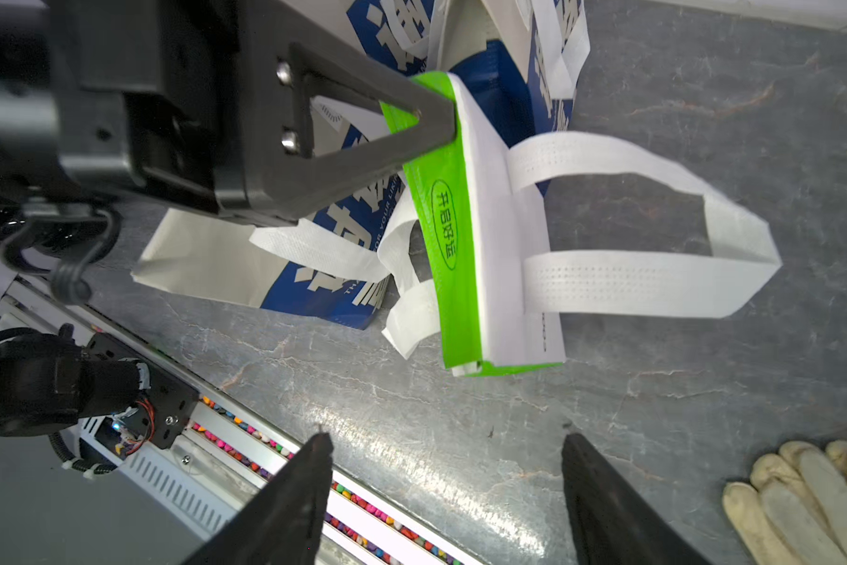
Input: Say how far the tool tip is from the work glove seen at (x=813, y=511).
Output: 39.9 cm.
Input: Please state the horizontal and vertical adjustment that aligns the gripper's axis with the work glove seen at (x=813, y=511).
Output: 32.3 cm to the right, 21.0 cm down.
